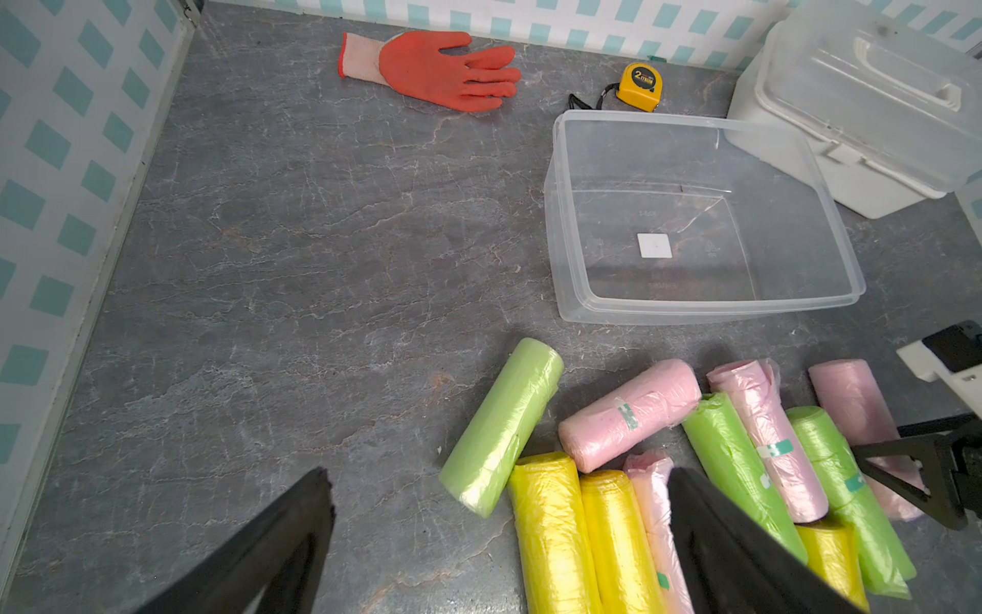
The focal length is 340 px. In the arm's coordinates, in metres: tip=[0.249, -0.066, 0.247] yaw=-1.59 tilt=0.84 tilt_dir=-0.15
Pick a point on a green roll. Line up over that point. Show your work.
Green roll: at (486, 453)
Going straight down, the gripper lands at: (459, 456)
Gap right in the image: about 0.021 m
Gap up in the image: about 0.001 m
Image right, in the arm's axes = (cos(yaw), sin(yaw)) = (cos(-1.59), sin(-1.59)) = (-0.019, -1.000)
Image up, in the arm's axes = (-sin(yaw), cos(yaw)) = (1.000, -0.019)
Move = gap right * image right + gap up * image up = 0.021 * (-0.019, -1.000) + 0.001 * (1.000, -0.019) = (0.001, -0.021) m
Goal = tip + move = (0.249, -0.066) + (0.001, -0.021) = (0.250, -0.087) m
Distance to move = sqrt(0.001^2 + (-0.021)^2) = 0.021 m
Lined up already (within 0.02 m)? 0.021 >= 0.02, so no
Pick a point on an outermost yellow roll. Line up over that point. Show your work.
Outermost yellow roll: at (615, 525)
Going straight down, the gripper lands at: (459, 456)
Gap right in the image: about 0.128 m
Gap up in the image: about -0.051 m
Image right, in the arm's axes = (cos(yaw), sin(yaw)) = (cos(-1.59), sin(-1.59)) = (-0.019, -1.000)
Image up, in the arm's axes = (-sin(yaw), cos(yaw)) = (1.000, -0.019)
Move = gap right * image right + gap up * image up = 0.128 * (-0.019, -1.000) + (-0.051) * (1.000, -0.019) = (-0.053, -0.127) m
Goal = tip + move = (0.249, -0.066) + (-0.053, -0.127) = (0.196, -0.193) m
Distance to move = sqrt((-0.053)^2 + (-0.127)^2) = 0.138 m
Lined up already (within 0.02 m)? 0.138 >= 0.02, so no
